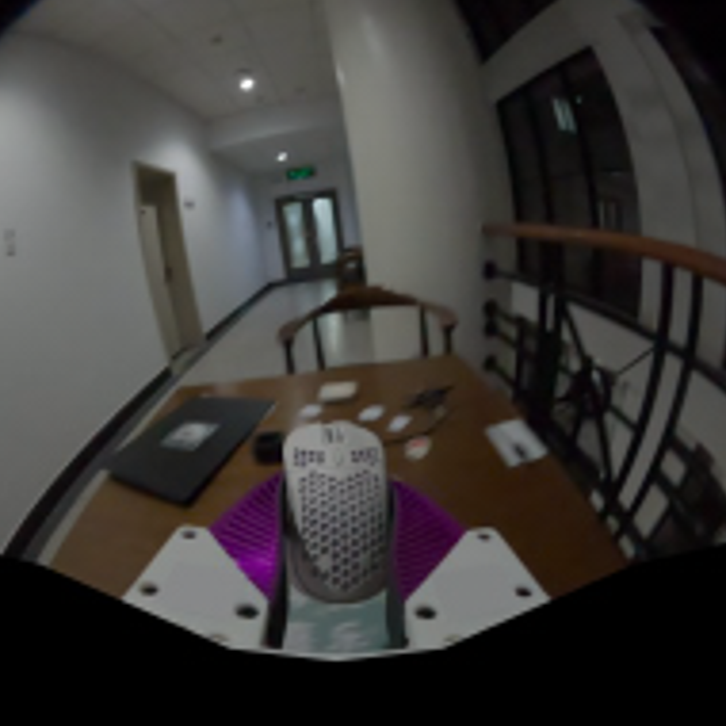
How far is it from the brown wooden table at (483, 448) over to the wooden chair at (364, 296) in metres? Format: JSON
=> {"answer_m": 1.08}
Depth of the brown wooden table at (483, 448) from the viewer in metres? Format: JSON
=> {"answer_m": 0.47}
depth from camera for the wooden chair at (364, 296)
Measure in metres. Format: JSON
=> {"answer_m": 1.45}
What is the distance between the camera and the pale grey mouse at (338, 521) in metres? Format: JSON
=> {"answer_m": 0.12}
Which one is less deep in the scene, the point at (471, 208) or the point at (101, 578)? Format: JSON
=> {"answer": "point at (101, 578)"}
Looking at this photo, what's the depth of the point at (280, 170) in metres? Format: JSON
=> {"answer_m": 5.88}
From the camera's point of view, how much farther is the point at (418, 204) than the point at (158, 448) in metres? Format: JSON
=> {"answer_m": 0.95}
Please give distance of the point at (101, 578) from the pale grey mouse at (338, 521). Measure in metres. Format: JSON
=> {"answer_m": 0.39}
